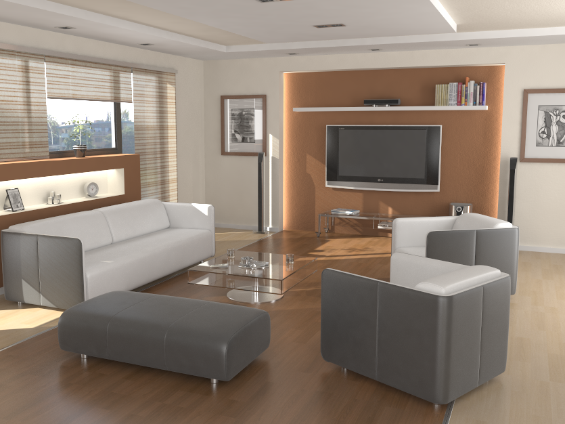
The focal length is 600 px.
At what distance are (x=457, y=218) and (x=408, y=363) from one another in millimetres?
2842

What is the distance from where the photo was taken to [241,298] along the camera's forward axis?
5.43 m

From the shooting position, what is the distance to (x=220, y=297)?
18.0 feet

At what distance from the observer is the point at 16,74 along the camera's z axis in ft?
18.6

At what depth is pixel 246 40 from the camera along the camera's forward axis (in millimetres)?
7354

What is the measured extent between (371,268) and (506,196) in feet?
7.33

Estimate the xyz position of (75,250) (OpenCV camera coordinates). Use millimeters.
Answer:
(-1673, 314, 4821)

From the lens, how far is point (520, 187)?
7.51 meters

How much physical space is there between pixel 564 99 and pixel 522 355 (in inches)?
165

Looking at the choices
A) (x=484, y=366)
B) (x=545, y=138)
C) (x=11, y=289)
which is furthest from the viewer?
(x=545, y=138)

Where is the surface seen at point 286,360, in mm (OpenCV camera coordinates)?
(27, 994, 4035)

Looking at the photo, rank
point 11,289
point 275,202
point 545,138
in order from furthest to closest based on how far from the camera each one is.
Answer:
point 275,202, point 545,138, point 11,289

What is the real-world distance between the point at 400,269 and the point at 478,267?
700 millimetres

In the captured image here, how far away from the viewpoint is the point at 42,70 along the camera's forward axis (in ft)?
19.6

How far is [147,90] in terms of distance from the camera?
25.1ft

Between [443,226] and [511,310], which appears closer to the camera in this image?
[511,310]

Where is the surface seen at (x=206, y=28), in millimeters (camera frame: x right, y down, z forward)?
(-821, -1982, 6454)

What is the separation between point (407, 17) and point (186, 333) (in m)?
3.44

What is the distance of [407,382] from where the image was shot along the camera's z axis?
11.3 ft

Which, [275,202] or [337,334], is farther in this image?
[275,202]

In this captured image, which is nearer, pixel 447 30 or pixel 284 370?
pixel 284 370

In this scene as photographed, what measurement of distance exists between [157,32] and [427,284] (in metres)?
4.42

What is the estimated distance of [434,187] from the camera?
8.08 m
